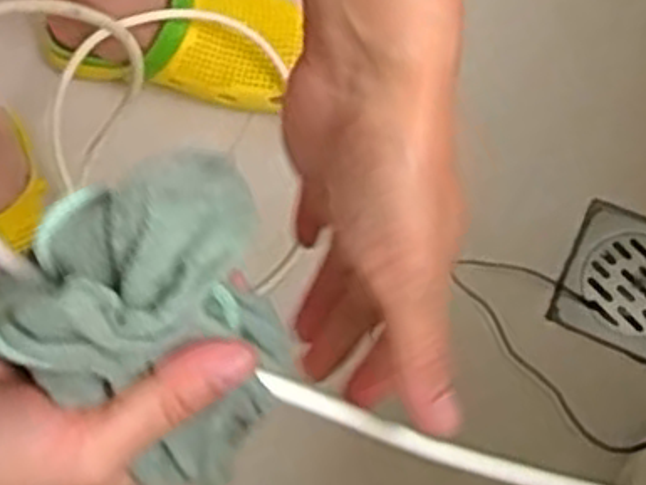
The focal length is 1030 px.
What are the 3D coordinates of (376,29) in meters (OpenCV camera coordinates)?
(0.015, -0.061, 0.287)

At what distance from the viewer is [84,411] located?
0.313m

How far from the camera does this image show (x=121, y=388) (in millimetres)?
314

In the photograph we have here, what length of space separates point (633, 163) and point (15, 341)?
1.978 feet

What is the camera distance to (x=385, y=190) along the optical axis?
0.973 feet

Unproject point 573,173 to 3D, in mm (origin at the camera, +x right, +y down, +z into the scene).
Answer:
(195, -54, 790)

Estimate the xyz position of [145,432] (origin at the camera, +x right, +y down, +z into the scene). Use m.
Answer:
(-0.051, 0.054, 0.312)

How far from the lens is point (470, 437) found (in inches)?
28.26

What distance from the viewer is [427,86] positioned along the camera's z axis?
0.292m

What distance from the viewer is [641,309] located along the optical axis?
0.740 m

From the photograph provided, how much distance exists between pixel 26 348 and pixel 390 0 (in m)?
0.139

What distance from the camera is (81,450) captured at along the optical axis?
30.7 centimetres

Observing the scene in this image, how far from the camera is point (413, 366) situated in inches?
12.57

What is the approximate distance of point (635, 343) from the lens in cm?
73.2

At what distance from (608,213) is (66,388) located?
21.45 inches
